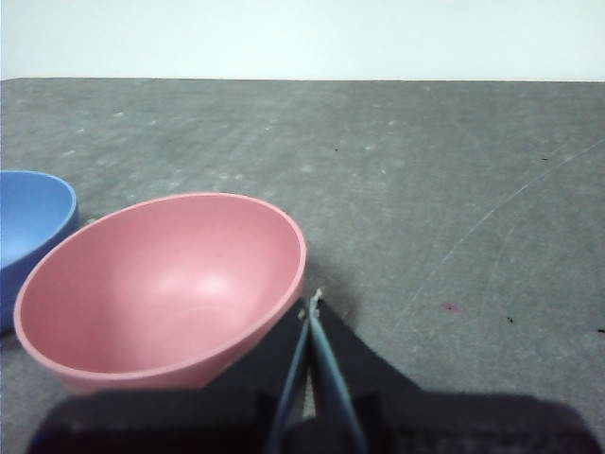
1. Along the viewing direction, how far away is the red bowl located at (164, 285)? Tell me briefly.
Its depth is about 29.5 centimetres.
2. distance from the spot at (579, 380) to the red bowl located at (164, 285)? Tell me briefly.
About 26.1 centimetres.
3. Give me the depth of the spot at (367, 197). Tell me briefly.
41.7 centimetres from the camera.
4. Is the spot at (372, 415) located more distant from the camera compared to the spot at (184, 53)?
Nope
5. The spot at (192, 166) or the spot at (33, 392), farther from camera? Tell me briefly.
That would be the spot at (192, 166).
